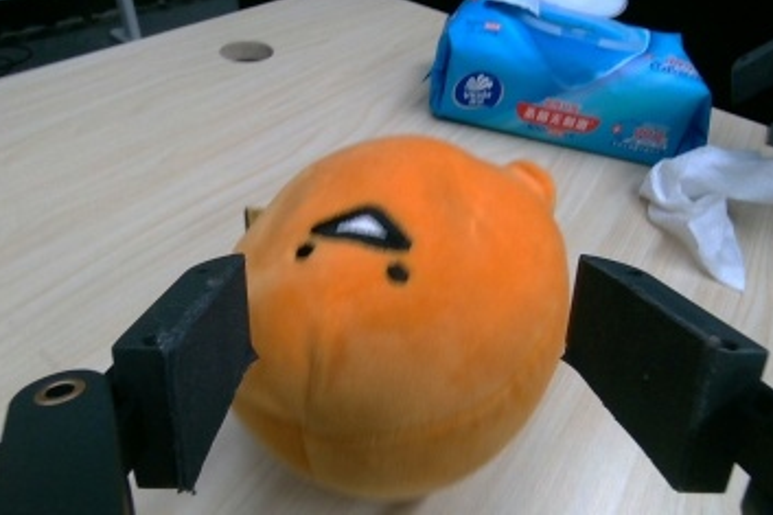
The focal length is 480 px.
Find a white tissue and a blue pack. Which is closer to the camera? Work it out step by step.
White tissue: at (710, 176), depth ~ 29.9 cm
Blue pack: at (557, 75), depth ~ 34.0 cm
Compare the depths: 29.9 < 34.0
Answer: white tissue
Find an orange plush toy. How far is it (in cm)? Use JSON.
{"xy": [401, 246], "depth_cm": 12.8}
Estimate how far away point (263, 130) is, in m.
0.355
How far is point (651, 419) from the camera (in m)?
0.078
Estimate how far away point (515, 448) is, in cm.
20.1
